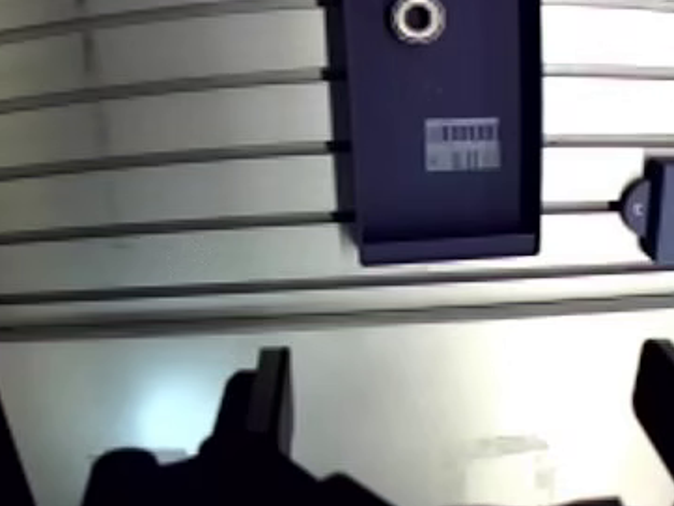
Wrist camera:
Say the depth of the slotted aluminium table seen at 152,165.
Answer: 483 mm.
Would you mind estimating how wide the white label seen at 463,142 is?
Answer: 36 mm.
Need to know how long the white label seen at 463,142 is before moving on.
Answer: 52 mm.
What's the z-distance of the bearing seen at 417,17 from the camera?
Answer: 438 mm.
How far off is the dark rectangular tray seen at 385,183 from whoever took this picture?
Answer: 484 mm.
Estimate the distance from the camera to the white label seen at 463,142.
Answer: 474 mm.
